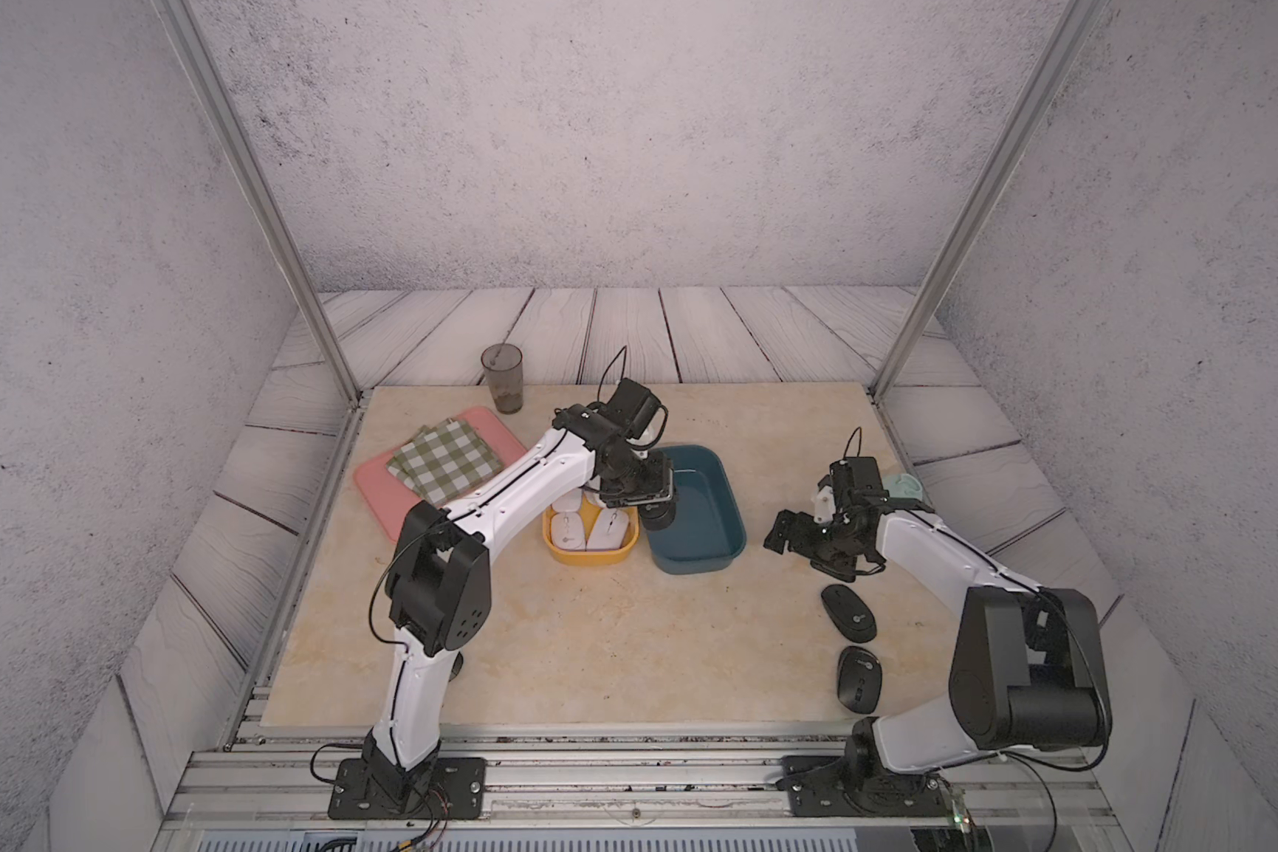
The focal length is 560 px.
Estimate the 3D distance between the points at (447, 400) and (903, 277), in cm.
95.5
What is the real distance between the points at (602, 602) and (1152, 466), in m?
0.74
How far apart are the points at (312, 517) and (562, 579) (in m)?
0.52
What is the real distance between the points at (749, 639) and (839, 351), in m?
0.66
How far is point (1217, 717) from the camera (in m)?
0.61
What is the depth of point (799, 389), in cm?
125.0
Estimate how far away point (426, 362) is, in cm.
122.2
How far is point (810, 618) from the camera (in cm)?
90.8
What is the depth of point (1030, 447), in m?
0.86
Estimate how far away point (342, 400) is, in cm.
126.4
